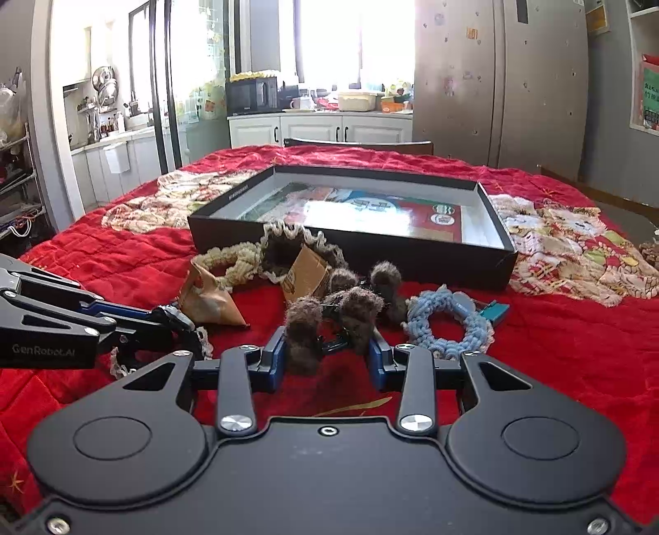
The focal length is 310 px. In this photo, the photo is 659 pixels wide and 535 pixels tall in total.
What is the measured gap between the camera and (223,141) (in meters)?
2.18

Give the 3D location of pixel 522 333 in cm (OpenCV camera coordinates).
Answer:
(14.7, 5.6, 19.3)

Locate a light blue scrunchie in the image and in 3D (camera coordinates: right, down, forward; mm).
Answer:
[449,326], at (88, 48, 205)

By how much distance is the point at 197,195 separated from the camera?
487 millimetres

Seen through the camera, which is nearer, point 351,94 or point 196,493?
point 196,493

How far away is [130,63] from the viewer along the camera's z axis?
2600 mm

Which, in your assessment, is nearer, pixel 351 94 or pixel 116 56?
pixel 351 94

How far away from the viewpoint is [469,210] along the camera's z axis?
0.38m

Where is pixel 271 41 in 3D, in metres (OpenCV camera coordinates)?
(-0.457, -1.769, 2.001)

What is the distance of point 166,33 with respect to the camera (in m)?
1.35

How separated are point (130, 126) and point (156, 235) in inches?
143.24

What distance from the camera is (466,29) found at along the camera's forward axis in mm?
1012

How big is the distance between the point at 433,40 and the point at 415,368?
1.54 metres

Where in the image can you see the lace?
(118,368)

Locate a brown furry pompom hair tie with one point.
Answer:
(356, 312)

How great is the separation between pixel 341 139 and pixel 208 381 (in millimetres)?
1962

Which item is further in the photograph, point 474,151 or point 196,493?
point 474,151

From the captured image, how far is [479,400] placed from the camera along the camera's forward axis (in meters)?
0.06

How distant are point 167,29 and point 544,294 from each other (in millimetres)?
2226

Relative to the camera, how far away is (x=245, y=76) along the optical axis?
1.89 m
